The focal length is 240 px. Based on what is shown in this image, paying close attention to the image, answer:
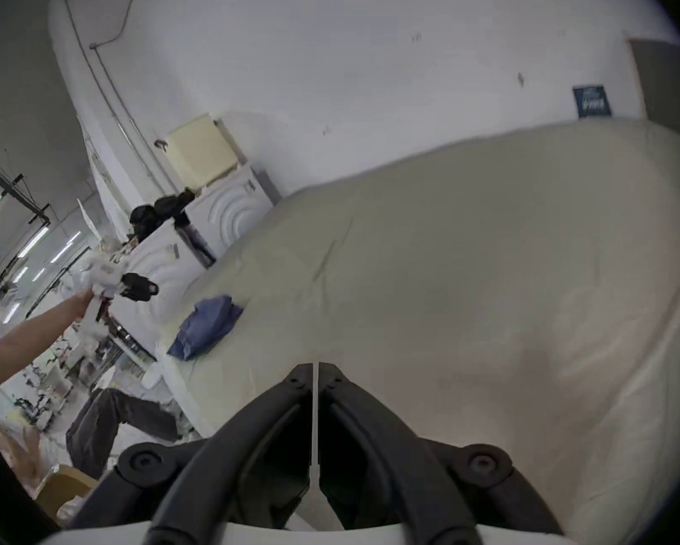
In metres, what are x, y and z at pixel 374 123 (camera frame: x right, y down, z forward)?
(0.180, -0.702, 0.992)

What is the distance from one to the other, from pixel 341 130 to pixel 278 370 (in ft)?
3.812

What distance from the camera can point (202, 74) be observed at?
3.647 ft

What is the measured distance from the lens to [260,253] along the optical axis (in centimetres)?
84.3

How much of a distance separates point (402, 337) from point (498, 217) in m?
0.283

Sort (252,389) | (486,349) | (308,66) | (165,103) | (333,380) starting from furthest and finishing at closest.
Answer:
(165,103) > (308,66) > (252,389) > (486,349) > (333,380)

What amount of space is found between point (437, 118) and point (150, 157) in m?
2.247

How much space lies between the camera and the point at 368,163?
1.170 meters

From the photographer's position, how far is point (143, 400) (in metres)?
0.742

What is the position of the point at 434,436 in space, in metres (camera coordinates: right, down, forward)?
(0.097, 0.162, 0.192)

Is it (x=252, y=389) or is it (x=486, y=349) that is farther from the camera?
(x=252, y=389)

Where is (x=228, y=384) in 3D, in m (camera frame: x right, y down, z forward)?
(-0.201, 0.211, 0.383)

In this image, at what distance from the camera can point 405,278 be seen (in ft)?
1.278

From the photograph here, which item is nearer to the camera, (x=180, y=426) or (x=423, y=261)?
(x=423, y=261)

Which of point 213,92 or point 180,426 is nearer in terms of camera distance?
point 180,426

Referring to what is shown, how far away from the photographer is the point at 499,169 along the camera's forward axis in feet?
1.617

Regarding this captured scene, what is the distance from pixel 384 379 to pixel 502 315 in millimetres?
163

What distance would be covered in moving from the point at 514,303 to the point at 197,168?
5.521 ft

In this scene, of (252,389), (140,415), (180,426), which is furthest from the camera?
(180,426)

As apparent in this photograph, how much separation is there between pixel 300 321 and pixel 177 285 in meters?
1.008

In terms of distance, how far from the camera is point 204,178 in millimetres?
1315

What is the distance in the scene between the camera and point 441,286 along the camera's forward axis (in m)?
0.336

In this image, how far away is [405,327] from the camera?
12.45 inches
